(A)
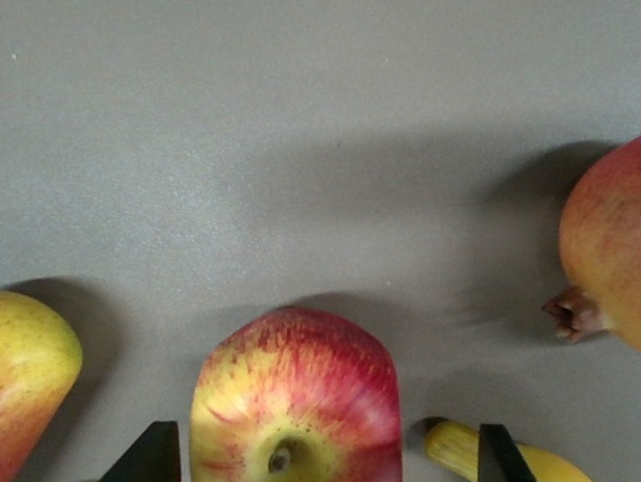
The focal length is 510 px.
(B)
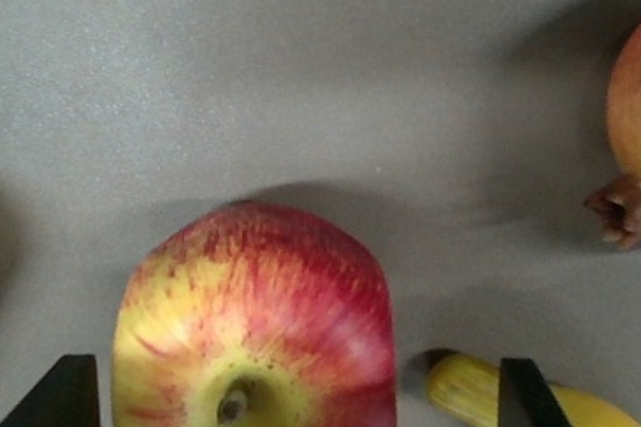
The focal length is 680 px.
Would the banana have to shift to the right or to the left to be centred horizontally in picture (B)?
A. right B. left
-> B
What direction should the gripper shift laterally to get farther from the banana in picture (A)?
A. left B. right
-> A
